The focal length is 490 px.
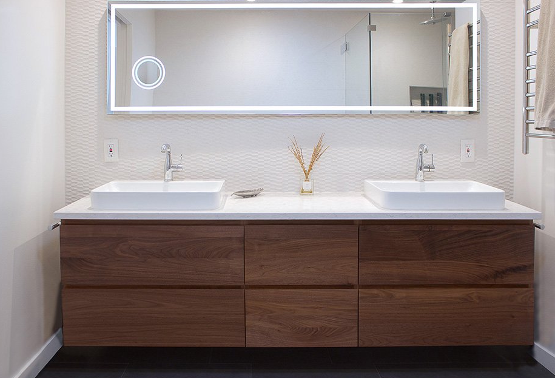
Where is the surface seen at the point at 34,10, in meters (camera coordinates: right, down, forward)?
(-1.05, -0.77, 2.15)

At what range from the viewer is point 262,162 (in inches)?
101

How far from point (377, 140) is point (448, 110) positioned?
1.26 feet

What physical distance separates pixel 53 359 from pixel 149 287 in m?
0.68

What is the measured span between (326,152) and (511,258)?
101 cm

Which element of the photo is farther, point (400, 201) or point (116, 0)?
point (116, 0)

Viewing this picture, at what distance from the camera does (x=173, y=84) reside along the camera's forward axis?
2496 millimetres

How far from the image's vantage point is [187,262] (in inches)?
80.1

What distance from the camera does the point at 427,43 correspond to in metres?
2.47

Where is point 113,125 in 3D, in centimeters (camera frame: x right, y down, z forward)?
(-84, -33, 253)

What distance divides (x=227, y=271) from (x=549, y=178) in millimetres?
1479

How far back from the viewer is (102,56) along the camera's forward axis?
2508 millimetres

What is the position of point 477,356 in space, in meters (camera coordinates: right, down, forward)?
(0.93, 0.78, 2.28)

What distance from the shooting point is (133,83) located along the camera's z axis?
2.50 m

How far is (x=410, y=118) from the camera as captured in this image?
252cm

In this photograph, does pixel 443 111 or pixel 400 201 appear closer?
pixel 400 201

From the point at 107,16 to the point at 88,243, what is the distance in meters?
1.18

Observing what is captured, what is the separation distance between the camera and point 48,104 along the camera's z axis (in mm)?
2305

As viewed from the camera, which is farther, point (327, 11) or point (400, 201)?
point (327, 11)

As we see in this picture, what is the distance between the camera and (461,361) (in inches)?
87.6

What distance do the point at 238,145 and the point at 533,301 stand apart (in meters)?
1.53
